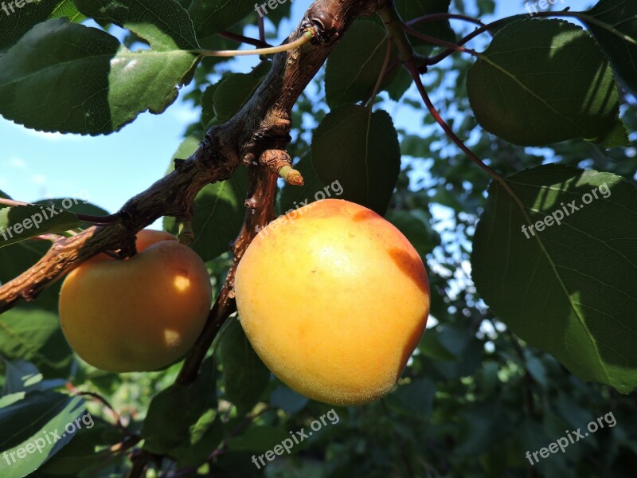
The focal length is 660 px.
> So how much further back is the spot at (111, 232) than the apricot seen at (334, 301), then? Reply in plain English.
In this image, the spot at (111, 232) is behind the apricot seen at (334, 301) by roughly 2.9 centimetres.
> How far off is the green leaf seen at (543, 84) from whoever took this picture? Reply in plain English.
Seen from the camera, the green leaf seen at (543, 84) lies at a depth of 20.1 centimetres.
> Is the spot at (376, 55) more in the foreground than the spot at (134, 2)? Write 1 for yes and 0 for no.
0
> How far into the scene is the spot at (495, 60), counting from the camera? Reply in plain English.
In this image, the depth of the spot at (495, 60) is roughly 20.7 centimetres.
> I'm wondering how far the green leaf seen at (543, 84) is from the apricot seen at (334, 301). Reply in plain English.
The segment joining the apricot seen at (334, 301) and the green leaf seen at (543, 84) has a length of 9.9 centimetres.
